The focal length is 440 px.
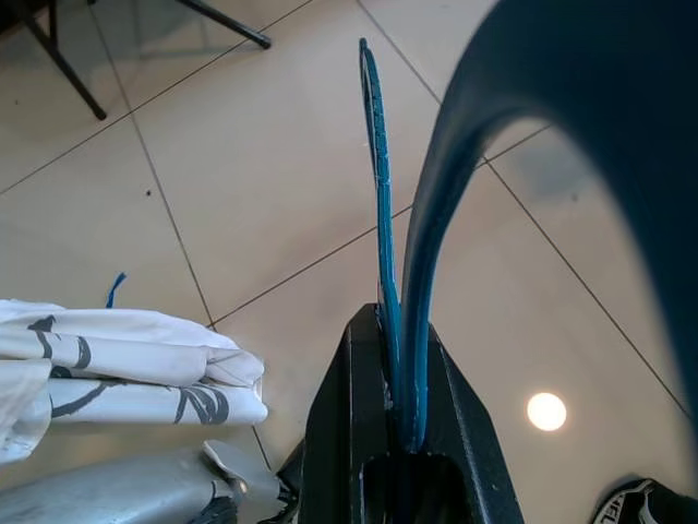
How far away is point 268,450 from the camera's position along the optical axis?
0.720 metres

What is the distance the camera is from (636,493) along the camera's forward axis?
0.575 m

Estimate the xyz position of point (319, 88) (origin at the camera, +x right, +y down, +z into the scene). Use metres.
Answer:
(-0.064, -0.353, 0.920)

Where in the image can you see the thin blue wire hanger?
(383, 202)

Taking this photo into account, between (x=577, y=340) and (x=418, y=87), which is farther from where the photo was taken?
(x=418, y=87)

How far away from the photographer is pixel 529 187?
0.763m

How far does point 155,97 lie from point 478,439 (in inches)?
45.35

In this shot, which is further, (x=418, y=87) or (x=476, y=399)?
(x=418, y=87)

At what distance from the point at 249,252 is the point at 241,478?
45.1 centimetres

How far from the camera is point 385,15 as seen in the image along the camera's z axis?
37.24 inches

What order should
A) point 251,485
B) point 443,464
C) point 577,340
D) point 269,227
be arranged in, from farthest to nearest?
point 269,227 → point 577,340 → point 251,485 → point 443,464

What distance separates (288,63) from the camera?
0.965 metres

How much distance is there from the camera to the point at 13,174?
3.479ft

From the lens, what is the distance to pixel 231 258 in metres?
0.851

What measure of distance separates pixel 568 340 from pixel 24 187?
3.942 feet

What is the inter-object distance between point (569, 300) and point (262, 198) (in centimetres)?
58.1

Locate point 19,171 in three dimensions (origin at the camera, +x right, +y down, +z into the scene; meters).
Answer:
(-0.800, -0.207, 1.059)

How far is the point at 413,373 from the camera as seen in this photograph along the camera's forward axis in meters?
0.070
